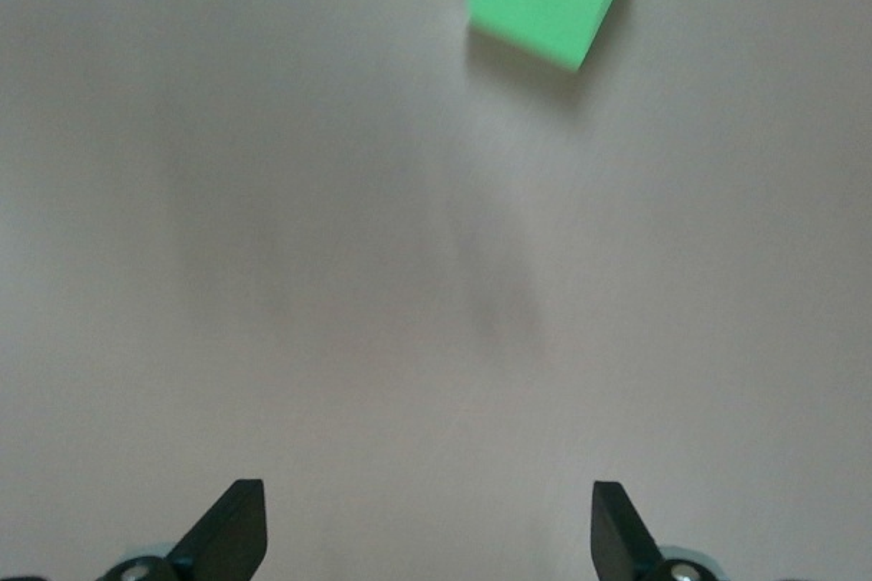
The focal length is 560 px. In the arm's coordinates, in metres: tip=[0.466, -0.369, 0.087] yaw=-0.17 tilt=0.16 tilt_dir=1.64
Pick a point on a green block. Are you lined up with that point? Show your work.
Green block: pixel (542, 3)
Where the gripper would land: (450, 454)
Error right in the picture ≈ 0.046 m
Error up in the picture ≈ 0.195 m
Picture right, in the arm's axes = (cos(yaw), sin(yaw)) = (cos(-0.17), sin(-0.17)) = (0.986, -0.169)
Picture up, in the arm's axes = (-sin(yaw), cos(yaw)) = (0.169, 0.986)
Move = error right × picture right + error up × picture up = 0.046 × (0.986, -0.169) + 0.195 × (0.169, 0.986) = (0.078, 0.184) m
Goal = tip + move = (0.466, -0.369) + (0.078, 0.184) = (0.544, -0.185) m
Distance to move = √(0.078² + 0.184²) = 0.200 m
Lined up (within 0.02 m)? 0.200 ≥ 0.02, so no
